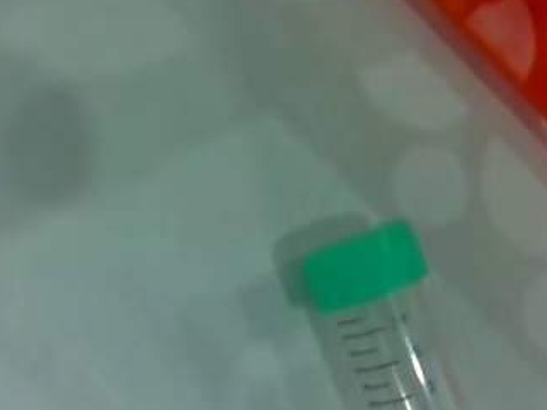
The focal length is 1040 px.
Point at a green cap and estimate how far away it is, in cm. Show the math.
Pixel: (362, 269)
Endpoints: (306, 289), (420, 248)
Size in the image = √((420 − 306)² + (289 − 248)²) = 121 px
Real size ≈ 2.2 cm
Depth = focal length × real size ÷ size in the image = 1040 × 2.2 ÷ 121 = 18.9 cm
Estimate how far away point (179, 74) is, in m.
0.194
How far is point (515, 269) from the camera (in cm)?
21.1
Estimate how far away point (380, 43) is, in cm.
21.0
